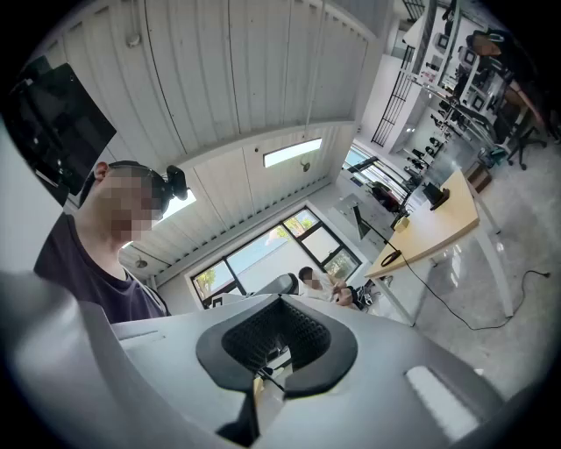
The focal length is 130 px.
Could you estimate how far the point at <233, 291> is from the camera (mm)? I'd say 2568 millimetres.
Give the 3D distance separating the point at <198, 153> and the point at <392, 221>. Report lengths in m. Close to 4.804 metres.
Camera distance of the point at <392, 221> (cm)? Around 330.5 centimetres.
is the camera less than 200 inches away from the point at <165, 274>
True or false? true
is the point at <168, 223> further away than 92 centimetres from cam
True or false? true
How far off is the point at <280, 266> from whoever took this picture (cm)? The camera is 293.4 centimetres from the point at <280, 266>.
